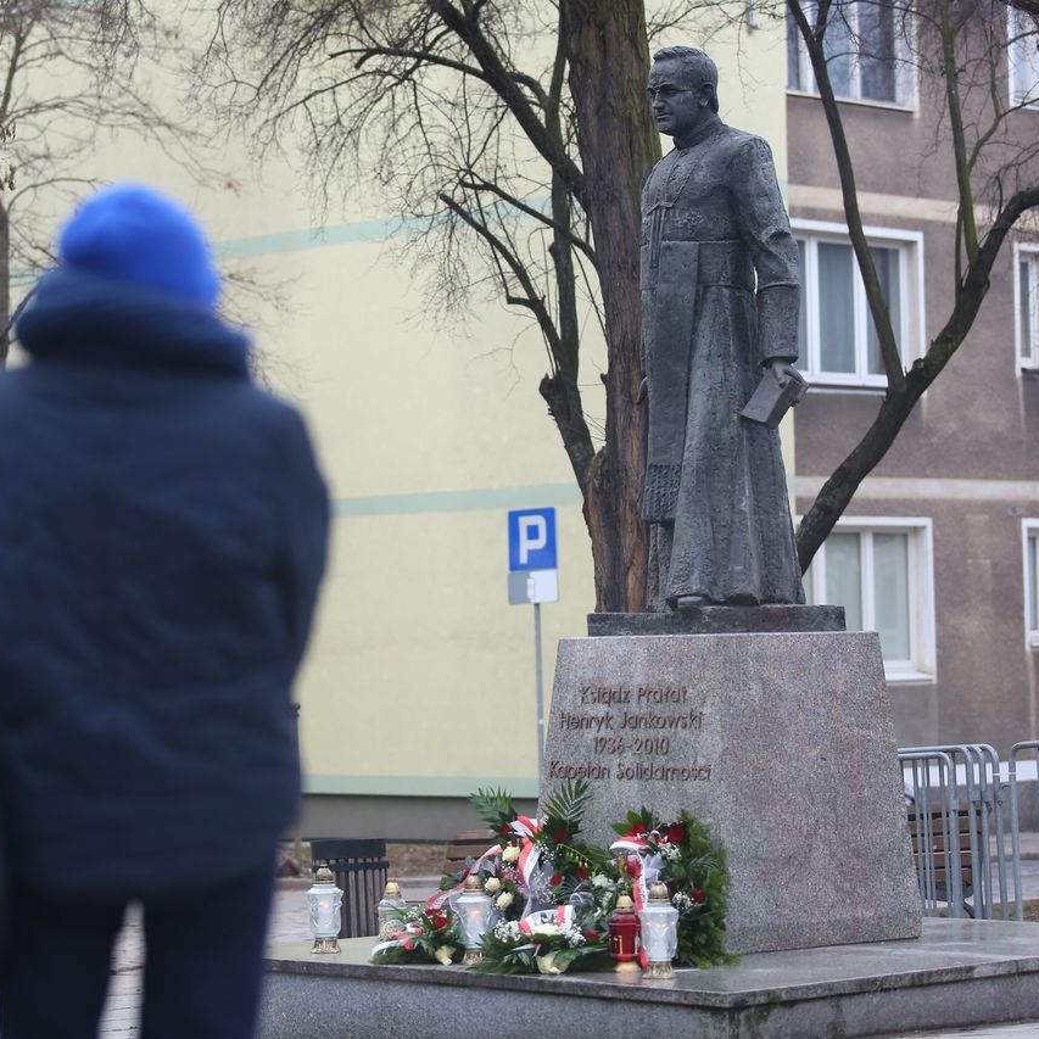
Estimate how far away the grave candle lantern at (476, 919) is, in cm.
971.9
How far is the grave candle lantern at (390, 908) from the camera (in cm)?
1020.3
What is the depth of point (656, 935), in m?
9.09
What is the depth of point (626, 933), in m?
9.21
